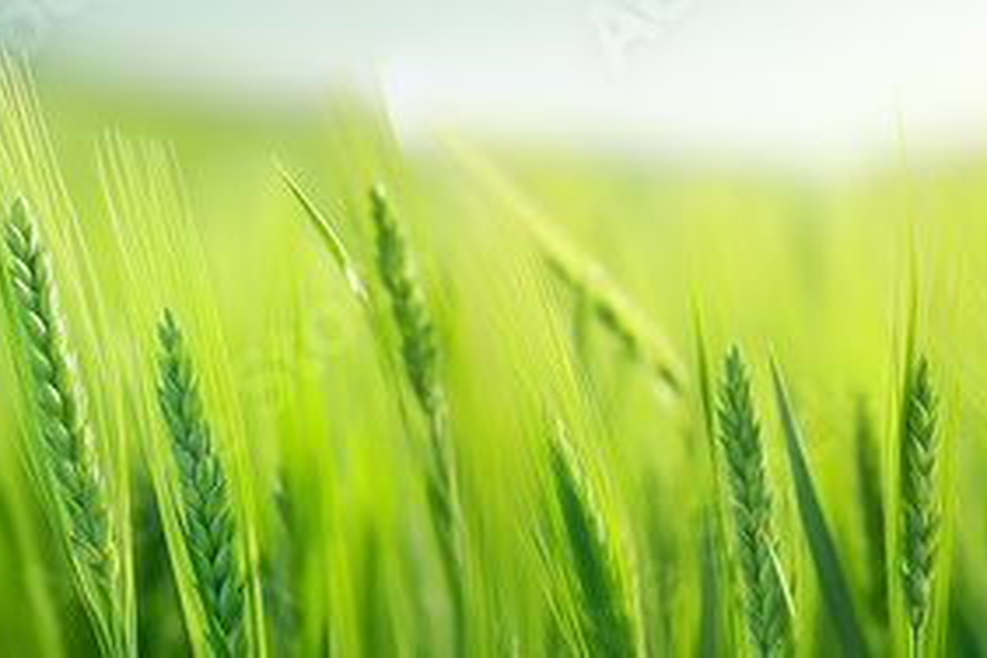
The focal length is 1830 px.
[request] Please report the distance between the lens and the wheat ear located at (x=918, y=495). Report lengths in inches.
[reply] Depth: 20.4 in.
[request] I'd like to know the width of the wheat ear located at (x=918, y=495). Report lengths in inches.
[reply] I'd say 0.4 in.
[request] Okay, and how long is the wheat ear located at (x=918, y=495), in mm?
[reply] Maybe 81 mm.
